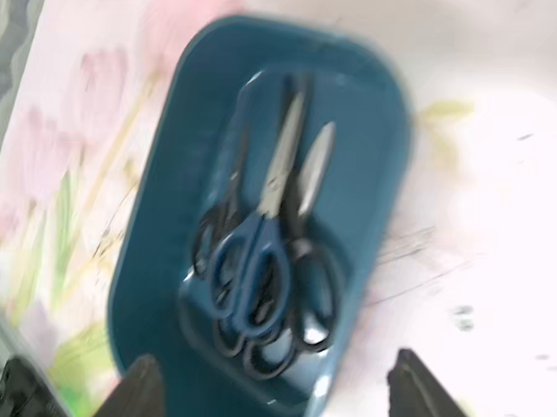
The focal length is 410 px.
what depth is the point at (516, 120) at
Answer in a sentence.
I'd estimate 0.230 metres.
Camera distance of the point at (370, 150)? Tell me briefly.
Roughly 0.273 metres from the viewpoint.
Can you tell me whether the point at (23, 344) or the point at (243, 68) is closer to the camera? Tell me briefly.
Looks like the point at (243, 68).
